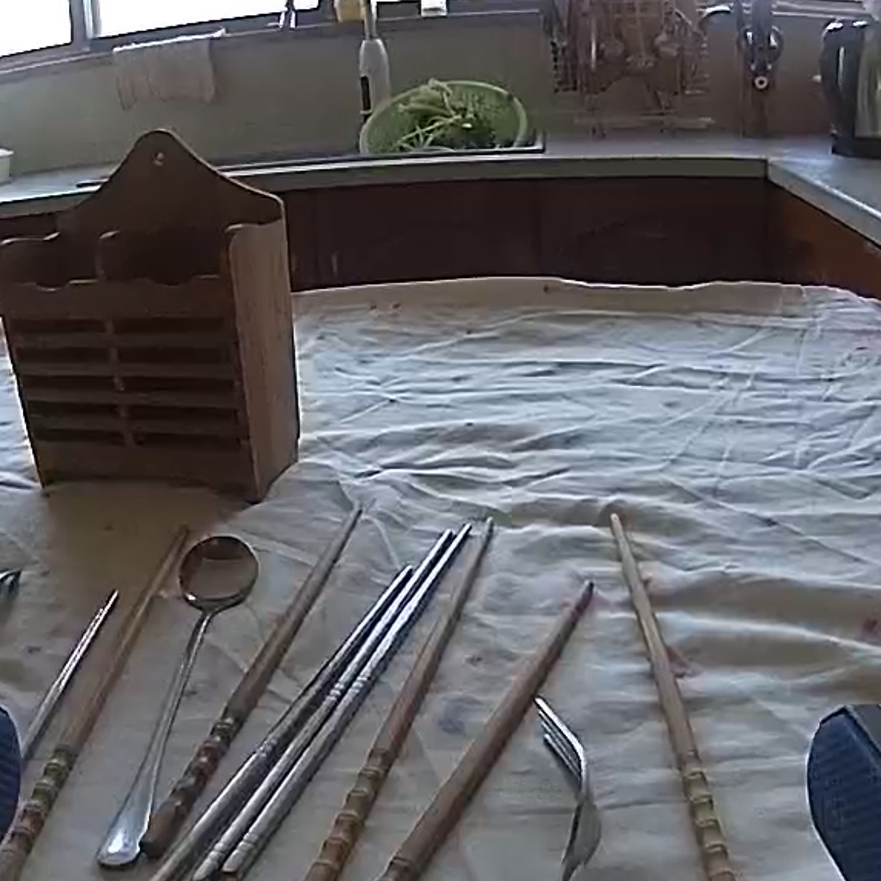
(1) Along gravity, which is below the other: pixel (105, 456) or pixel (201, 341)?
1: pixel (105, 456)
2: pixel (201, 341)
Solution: 1
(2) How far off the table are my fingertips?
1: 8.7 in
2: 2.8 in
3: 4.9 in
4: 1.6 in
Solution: 3
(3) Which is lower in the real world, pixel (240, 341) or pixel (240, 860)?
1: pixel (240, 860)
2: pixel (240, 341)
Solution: 1
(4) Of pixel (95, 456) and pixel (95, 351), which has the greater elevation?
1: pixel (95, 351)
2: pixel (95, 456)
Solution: 1
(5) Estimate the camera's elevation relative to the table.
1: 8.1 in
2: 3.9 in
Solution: 1
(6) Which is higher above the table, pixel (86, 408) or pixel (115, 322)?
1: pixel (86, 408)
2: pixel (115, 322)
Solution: 2
